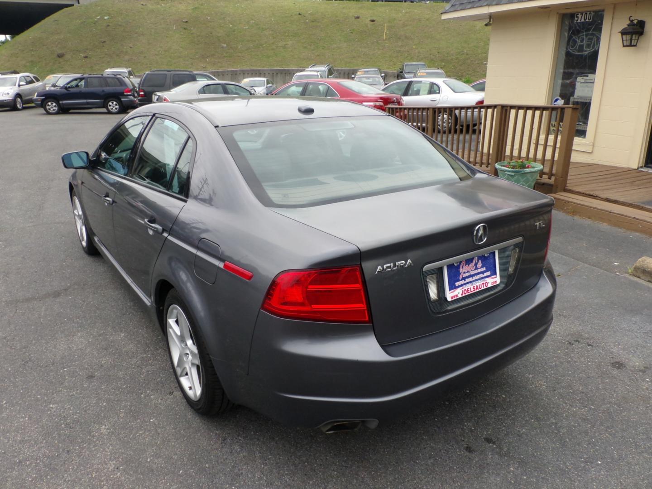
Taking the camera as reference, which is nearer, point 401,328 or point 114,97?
point 401,328

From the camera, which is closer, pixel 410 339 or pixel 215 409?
pixel 410 339

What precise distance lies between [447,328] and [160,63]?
150ft

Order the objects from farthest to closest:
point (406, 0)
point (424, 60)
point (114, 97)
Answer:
point (406, 0) → point (424, 60) → point (114, 97)

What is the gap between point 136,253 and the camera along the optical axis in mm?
3322

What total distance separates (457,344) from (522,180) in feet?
15.7

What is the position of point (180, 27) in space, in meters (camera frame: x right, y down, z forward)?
(-13.35, -19.94, 48.38)

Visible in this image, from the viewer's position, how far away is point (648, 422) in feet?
9.03

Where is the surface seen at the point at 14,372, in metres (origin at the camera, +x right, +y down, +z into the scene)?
(-1.93, 0.79, 3.26)

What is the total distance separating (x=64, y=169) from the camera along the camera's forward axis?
32.2 feet

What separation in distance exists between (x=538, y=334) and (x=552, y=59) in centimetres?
779

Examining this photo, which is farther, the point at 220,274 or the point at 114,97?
the point at 114,97

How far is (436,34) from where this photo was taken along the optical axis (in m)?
49.6

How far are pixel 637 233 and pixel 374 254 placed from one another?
486 centimetres

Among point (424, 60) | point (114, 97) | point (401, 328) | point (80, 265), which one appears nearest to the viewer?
point (401, 328)

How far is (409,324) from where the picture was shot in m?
2.22

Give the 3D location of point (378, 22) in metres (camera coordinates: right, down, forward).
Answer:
(5.30, -22.28, 52.84)

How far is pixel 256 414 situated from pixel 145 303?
3.32ft

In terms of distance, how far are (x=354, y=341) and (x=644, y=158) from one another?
7.77 meters

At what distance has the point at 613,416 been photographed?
2801mm

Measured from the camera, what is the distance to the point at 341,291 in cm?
208

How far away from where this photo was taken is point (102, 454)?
2547 mm

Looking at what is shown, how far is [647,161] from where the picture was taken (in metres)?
8.02
